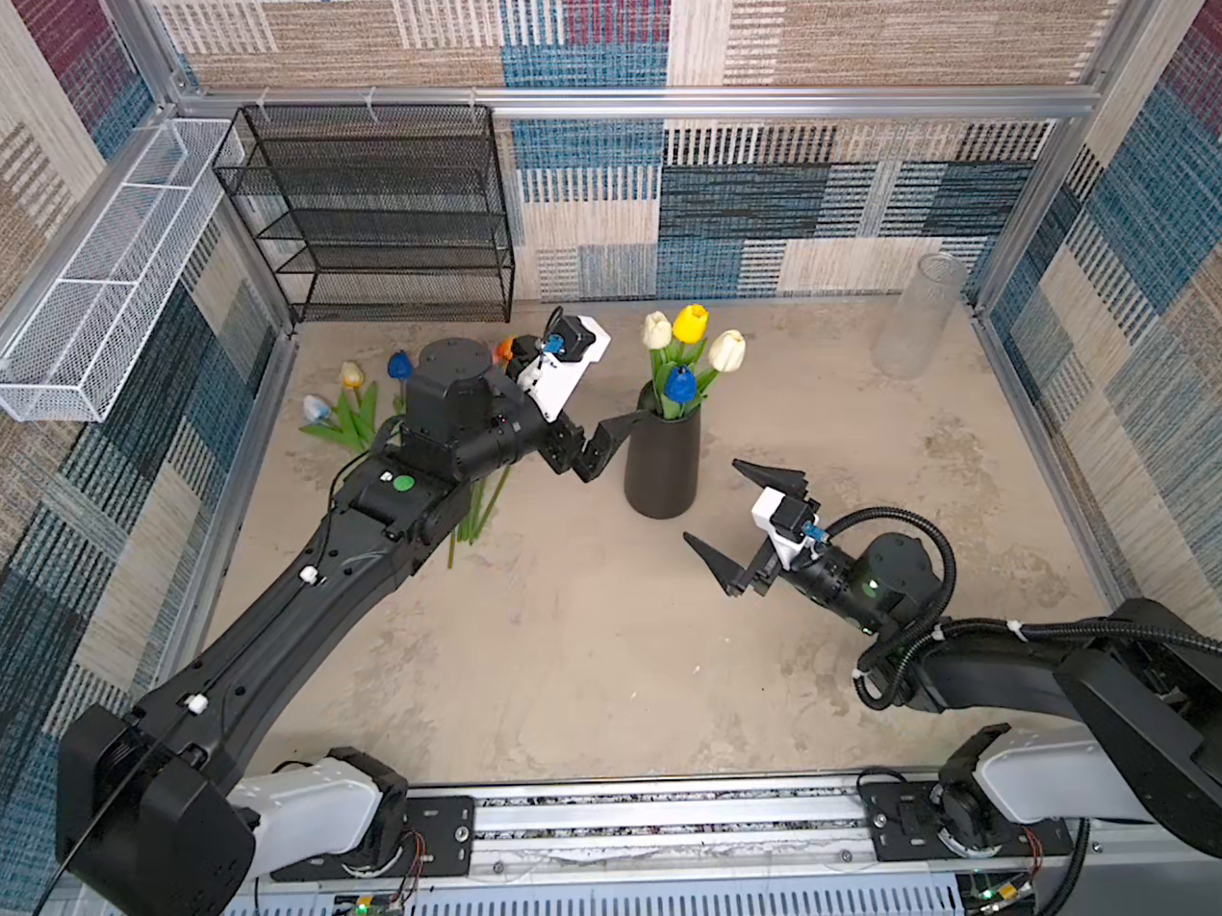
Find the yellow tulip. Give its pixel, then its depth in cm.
(691, 323), 78.9 cm
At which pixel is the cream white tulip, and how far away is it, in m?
(727, 352), 0.760 m
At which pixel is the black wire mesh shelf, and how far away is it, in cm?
(367, 212), 112.8 cm
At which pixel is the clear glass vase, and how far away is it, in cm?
(914, 326), 106.0 cm
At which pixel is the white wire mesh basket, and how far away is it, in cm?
(66, 366), 70.5 cm
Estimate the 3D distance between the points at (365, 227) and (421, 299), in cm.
16.1
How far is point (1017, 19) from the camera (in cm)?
92.3
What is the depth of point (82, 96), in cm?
80.5
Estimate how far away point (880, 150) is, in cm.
108.1
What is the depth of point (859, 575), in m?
0.67
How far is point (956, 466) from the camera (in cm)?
104.2
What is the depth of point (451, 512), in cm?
56.3
